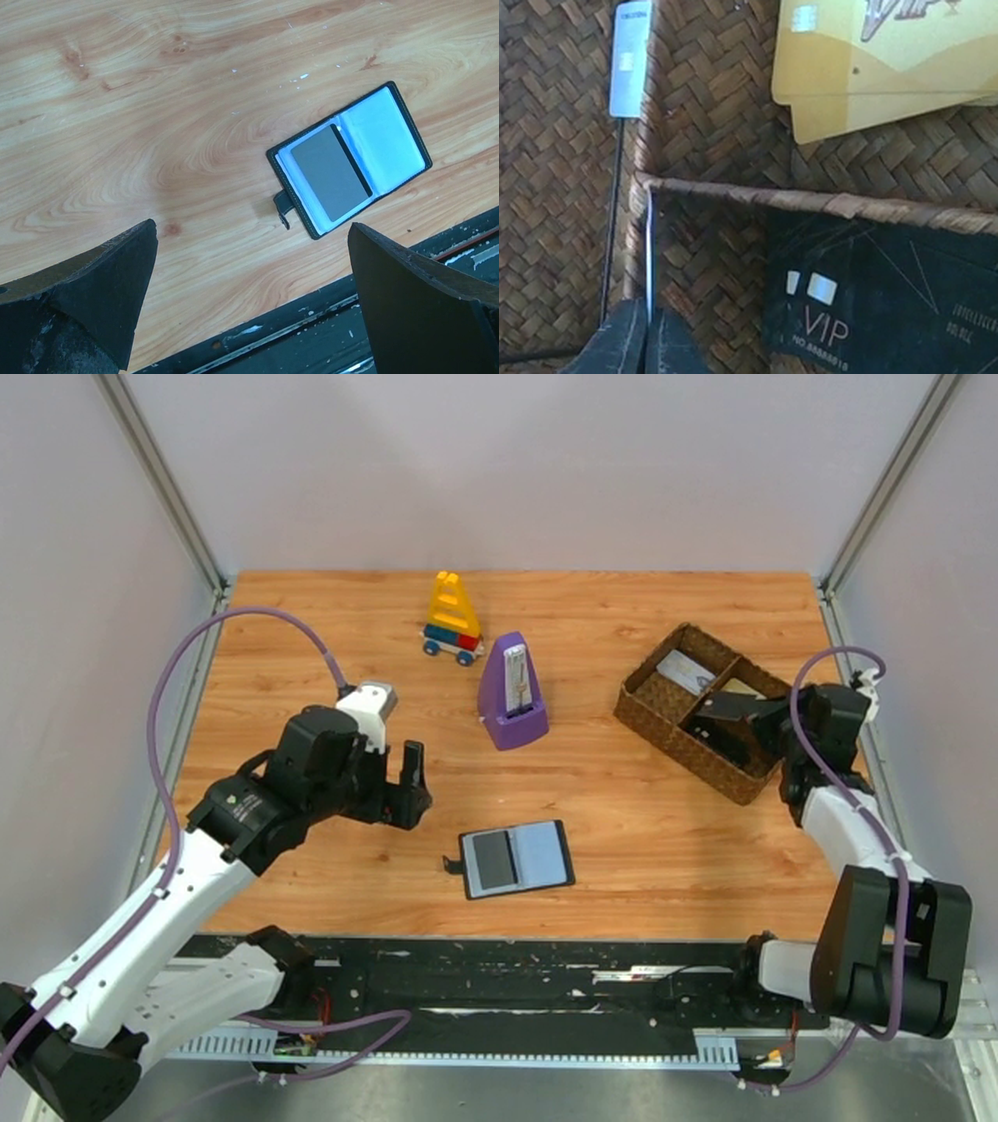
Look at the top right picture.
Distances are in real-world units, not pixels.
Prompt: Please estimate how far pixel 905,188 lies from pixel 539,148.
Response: 166 millimetres

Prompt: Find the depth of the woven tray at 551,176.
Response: 318 millimetres

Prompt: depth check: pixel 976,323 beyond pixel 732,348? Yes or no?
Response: no

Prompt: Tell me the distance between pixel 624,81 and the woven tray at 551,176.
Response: 58 millimetres

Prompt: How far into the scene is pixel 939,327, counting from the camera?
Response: 219 millimetres

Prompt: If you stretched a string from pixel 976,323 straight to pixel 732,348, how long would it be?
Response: 91 millimetres

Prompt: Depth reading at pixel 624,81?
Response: 334 millimetres

